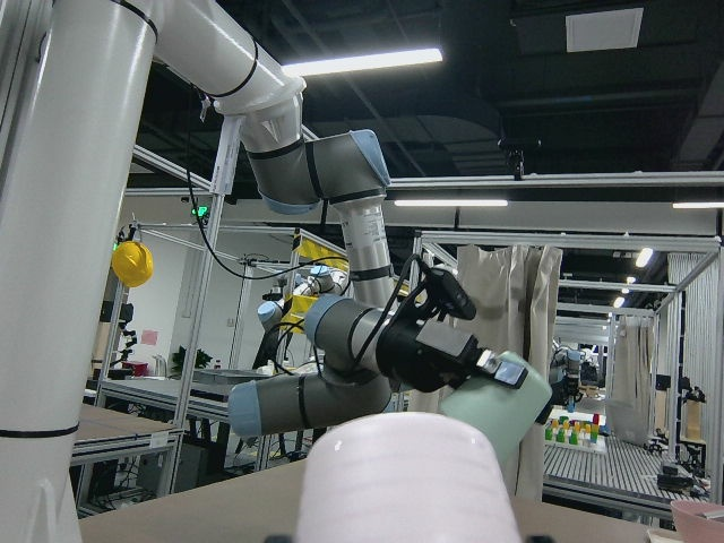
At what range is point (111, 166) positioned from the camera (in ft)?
2.098

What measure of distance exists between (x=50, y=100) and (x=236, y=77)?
315 mm

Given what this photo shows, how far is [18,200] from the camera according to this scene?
1.888ft

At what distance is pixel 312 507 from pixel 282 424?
720 millimetres

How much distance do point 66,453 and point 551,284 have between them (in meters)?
1.832

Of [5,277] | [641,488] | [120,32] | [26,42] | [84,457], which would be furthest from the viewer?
[641,488]

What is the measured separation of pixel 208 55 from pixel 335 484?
2.432ft

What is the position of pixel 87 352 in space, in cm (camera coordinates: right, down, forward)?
(-33.1, 9.9, 62.7)

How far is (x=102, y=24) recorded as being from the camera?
0.608 m

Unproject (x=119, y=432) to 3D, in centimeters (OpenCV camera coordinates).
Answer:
(-81.2, 54.2, 173.9)

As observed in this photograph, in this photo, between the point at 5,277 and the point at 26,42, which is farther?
the point at 26,42

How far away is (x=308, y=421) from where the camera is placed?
0.878 metres

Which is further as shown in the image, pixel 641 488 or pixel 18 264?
pixel 641 488

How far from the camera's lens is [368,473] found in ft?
0.639

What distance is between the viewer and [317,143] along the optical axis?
993 mm

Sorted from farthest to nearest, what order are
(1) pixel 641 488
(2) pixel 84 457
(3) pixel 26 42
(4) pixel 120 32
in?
(1) pixel 641 488, (2) pixel 84 457, (3) pixel 26 42, (4) pixel 120 32

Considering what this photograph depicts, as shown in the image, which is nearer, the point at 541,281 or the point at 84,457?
the point at 84,457

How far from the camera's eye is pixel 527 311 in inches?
82.53

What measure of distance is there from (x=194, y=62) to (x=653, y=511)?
1953 mm

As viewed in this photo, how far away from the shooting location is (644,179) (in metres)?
1.465

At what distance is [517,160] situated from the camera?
5.223 feet

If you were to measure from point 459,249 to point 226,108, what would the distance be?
154.3 centimetres

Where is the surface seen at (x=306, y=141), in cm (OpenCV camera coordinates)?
(-11.4, -25.4, 103.8)
